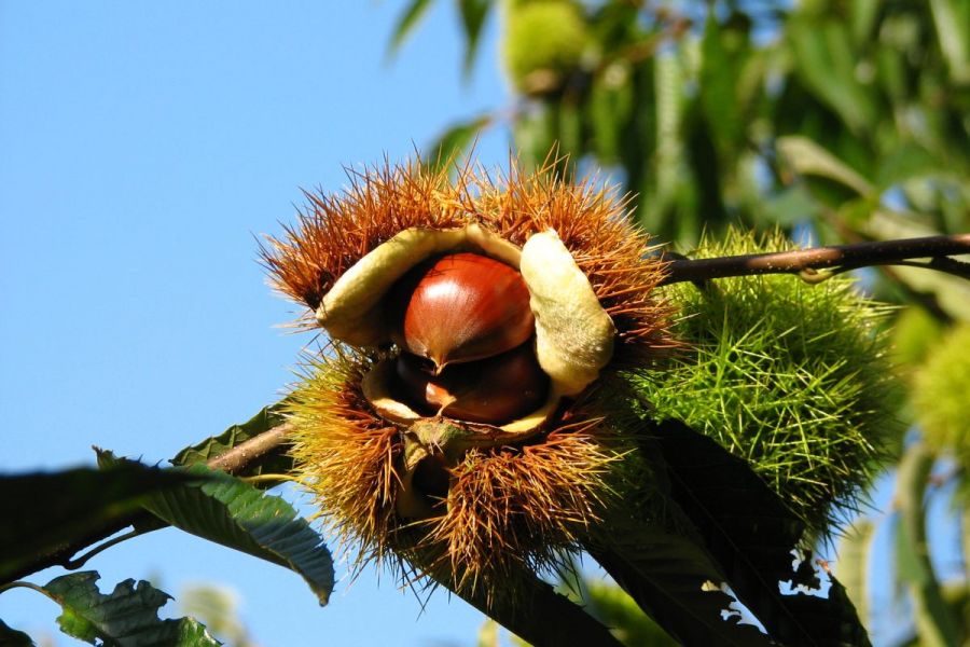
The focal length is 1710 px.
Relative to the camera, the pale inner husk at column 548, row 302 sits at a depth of thirty-two centimetres.
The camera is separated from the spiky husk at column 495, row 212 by thirty-three centimetres.
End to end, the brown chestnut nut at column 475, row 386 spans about three centimetres.
